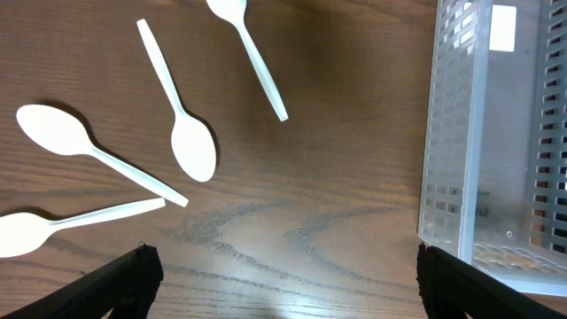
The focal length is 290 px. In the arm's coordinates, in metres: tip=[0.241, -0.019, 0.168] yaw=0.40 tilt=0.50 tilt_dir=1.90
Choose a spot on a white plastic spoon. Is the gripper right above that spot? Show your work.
White plastic spoon: at (27, 229)
Spot straight below the gripper: (278, 202)
Gap right in the image ~ -0.238 m
Gap up in the image ~ -0.027 m
Image right, in the arm's axes = (cos(yaw), sin(yaw)) = (cos(0.40), sin(0.40)) = (0.921, 0.389)
Image up, in the arm's axes = (-sin(yaw), cos(yaw)) = (-0.389, 0.921)
Move = gap right * image right + gap up * image up = -0.238 * (0.921, 0.389) + (-0.027) * (-0.389, 0.921) = (-0.209, -0.117) m
Target = tip + move = (0.241, -0.019) + (-0.209, -0.117) = (0.032, -0.136) m
Length of the move = sqrt((-0.209)**2 + (-0.117)**2) = 0.240 m
Lined up (within 0.02 m)? 0.240 >= 0.02, so no
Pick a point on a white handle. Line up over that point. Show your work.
White handle: at (130, 172)
Spot straight below the gripper: (278, 202)
Gap right in the image ~ -0.142 m
Gap up in the image ~ 0.028 m
Image right, in the arm's axes = (cos(yaw), sin(yaw)) = (cos(0.40), sin(0.40)) = (0.921, 0.389)
Image up, in the arm's axes = (-sin(yaw), cos(yaw)) = (-0.389, 0.921)
Move = gap right * image right + gap up * image up = -0.142 * (0.921, 0.389) + 0.028 * (-0.389, 0.921) = (-0.142, -0.029) m
Target = tip + move = (0.241, -0.019) + (-0.142, -0.029) = (0.099, -0.048) m
Length of the move = sqrt((-0.142)**2 + (-0.029)**2) = 0.145 m
Lined up to begin with (within 0.02 m)? 0.145 >= 0.02, so no
